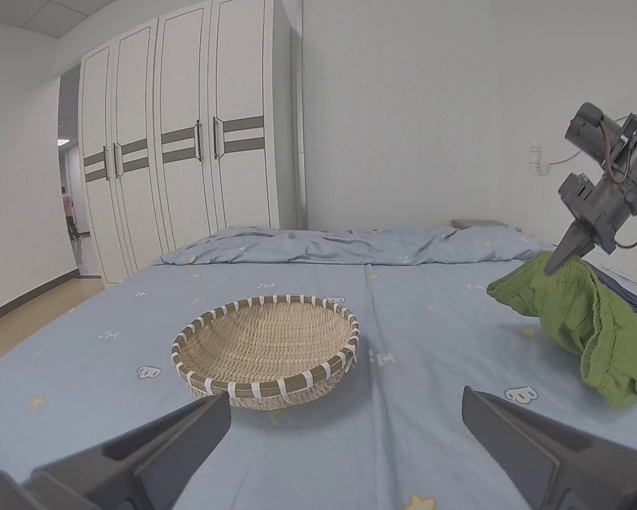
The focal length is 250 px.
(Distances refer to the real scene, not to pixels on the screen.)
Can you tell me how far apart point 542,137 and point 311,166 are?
5.107 feet

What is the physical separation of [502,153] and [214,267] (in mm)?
2068

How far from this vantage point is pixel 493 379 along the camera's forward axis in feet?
1.016

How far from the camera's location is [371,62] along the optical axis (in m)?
1.594

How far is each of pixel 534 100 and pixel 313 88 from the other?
1497 millimetres

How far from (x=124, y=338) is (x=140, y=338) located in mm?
44

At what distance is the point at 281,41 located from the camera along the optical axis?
1.355 metres

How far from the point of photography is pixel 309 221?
1.977 metres

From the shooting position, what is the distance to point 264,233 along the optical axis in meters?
1.189

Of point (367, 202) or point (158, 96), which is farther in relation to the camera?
point (367, 202)

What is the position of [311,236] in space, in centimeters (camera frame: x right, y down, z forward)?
(-3.0, -7.8, 104.7)

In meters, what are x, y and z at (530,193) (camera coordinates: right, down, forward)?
(1.285, -0.398, 1.227)

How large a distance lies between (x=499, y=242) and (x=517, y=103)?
49.39 inches

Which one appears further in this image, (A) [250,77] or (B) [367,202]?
(B) [367,202]

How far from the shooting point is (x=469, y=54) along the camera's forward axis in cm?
145.5

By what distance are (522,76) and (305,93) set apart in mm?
1527

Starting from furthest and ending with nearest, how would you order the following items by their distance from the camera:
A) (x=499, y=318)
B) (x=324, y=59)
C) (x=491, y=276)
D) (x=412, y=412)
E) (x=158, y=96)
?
(x=324, y=59) → (x=158, y=96) → (x=491, y=276) → (x=499, y=318) → (x=412, y=412)

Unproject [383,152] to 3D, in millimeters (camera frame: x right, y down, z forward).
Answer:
(465, -764, 1770)

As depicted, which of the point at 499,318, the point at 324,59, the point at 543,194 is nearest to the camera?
the point at 499,318

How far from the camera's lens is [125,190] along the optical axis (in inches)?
59.51

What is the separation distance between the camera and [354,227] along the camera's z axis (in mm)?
1931

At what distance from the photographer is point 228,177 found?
4.674 ft

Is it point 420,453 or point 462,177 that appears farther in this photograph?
point 462,177
